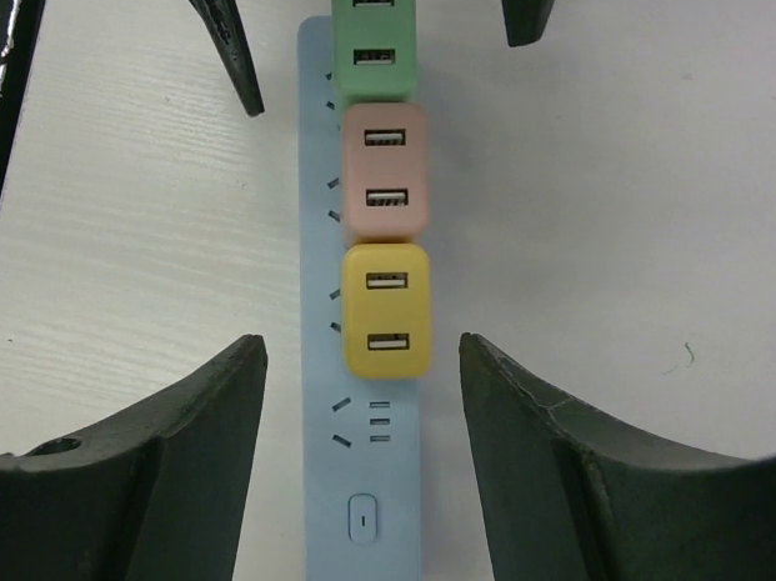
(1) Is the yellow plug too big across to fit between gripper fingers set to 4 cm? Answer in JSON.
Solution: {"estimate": false}
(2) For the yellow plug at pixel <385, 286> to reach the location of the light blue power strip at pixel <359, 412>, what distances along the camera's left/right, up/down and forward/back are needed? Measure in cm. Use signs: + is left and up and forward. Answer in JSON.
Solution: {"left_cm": 0.8, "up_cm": -4.7, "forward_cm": 4.2}
